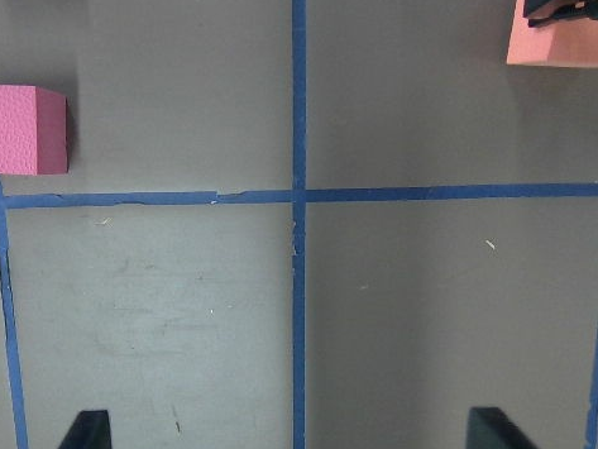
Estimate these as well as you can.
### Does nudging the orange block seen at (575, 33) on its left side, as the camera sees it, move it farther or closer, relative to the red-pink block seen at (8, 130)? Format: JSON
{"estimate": "farther"}

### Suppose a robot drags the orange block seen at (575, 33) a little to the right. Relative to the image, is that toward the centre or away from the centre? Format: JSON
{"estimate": "away from the centre"}

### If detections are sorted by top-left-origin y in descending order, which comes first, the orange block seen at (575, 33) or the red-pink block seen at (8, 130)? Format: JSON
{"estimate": "the red-pink block"}

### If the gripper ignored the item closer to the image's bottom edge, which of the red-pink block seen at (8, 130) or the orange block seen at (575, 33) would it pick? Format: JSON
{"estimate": "the orange block"}

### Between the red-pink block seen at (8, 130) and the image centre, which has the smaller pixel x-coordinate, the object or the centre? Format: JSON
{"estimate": "the object"}

